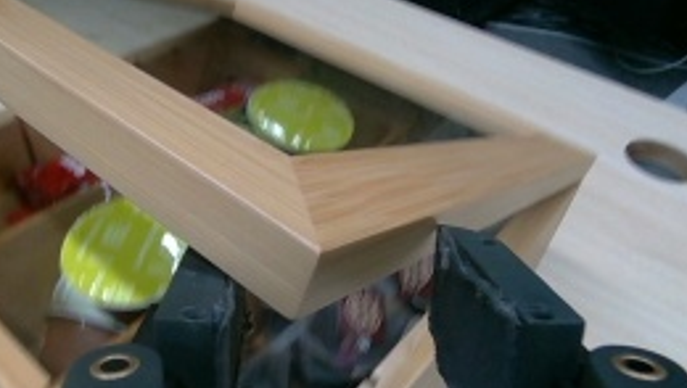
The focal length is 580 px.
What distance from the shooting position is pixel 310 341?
19.0cm

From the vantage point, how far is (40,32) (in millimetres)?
131

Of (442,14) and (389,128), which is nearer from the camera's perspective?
(389,128)

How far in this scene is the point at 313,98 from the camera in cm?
29.7

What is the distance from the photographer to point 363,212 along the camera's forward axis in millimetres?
93

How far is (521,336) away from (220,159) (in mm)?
52

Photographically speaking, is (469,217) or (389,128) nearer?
(469,217)

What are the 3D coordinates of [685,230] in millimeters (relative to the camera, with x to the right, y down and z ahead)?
(208, 23, 369)

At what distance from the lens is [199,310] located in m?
0.071

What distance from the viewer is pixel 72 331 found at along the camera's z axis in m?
0.200

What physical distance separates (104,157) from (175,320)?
0.042 meters

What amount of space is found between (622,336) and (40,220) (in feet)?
0.916

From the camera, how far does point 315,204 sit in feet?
0.292

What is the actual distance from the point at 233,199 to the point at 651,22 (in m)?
1.908

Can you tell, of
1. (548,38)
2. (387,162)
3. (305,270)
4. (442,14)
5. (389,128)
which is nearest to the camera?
(305,270)

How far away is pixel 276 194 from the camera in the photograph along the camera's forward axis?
88 mm

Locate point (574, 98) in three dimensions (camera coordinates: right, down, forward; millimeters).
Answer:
(182, -75, 480)

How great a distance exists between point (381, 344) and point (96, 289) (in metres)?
0.102

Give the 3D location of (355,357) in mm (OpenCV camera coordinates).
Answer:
(4, 58, 200)

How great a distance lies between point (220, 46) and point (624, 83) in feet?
5.799

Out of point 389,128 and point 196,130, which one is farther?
point 389,128

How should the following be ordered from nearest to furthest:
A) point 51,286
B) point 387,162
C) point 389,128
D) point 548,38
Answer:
point 387,162 → point 51,286 → point 389,128 → point 548,38

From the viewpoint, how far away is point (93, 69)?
114mm
